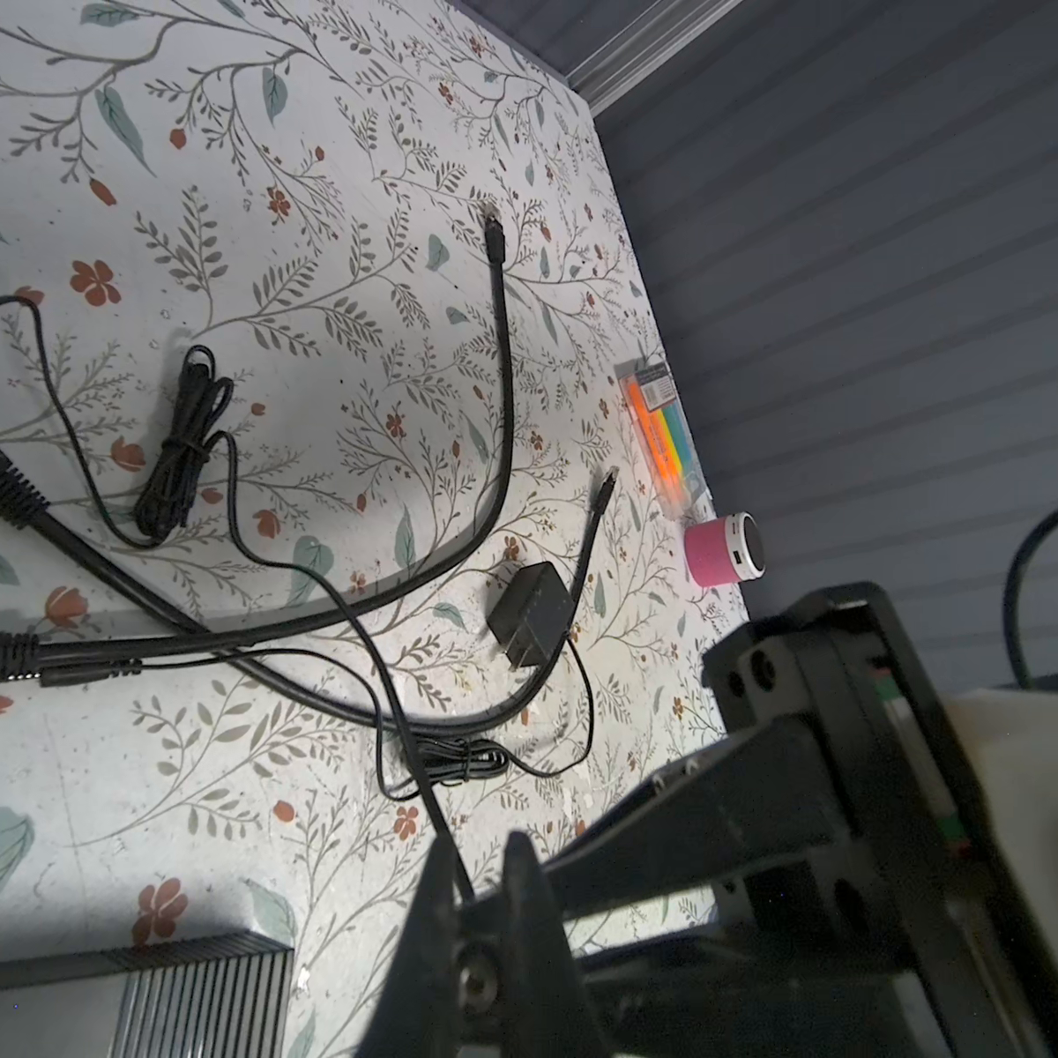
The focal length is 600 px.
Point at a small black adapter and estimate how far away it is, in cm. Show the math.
Pixel: (527, 619)
Edges: (506, 652), (559, 577)
Size in pixels = √((559 − 506)² + (652 − 577)²) = 92 px
Real size ≈ 5.3 cm
Distance from the camera = focal length × real size ÷ size in pixels = 600 × 5.3 ÷ 92 = 34.6 cm
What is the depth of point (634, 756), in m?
0.432
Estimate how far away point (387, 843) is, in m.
0.257
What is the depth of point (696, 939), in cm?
11.1
